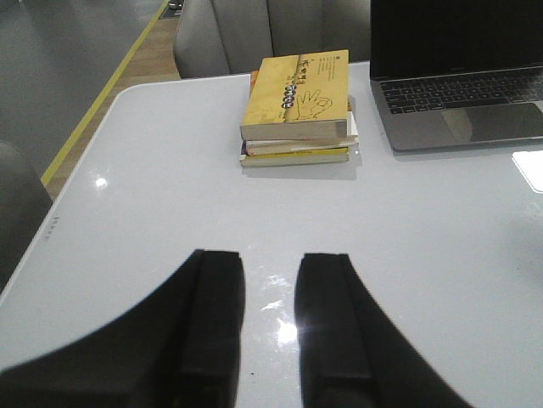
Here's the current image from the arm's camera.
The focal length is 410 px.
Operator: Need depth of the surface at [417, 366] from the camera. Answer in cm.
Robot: It's about 7.2 centimeters away.
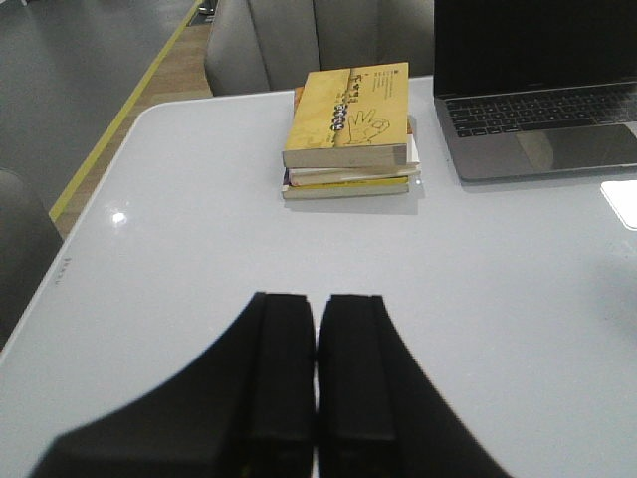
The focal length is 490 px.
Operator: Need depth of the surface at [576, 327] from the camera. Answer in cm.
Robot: It's about 42.2 centimeters away.
